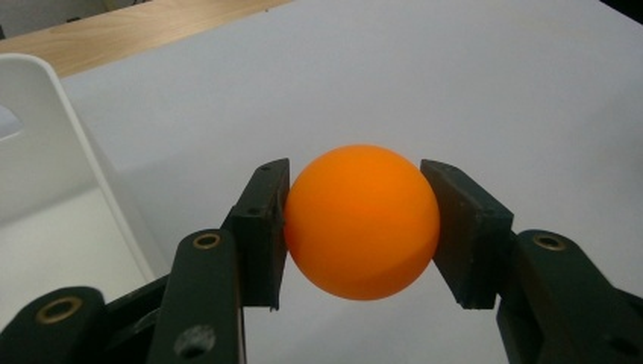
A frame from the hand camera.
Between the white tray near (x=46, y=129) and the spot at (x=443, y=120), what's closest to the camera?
white tray near (x=46, y=129)

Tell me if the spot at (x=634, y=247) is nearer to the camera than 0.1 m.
No

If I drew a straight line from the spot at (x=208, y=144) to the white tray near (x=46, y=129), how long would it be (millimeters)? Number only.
100

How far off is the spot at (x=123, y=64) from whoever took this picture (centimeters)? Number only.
29.4

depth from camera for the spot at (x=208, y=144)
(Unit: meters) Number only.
0.258

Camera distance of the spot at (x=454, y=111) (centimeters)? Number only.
30.2

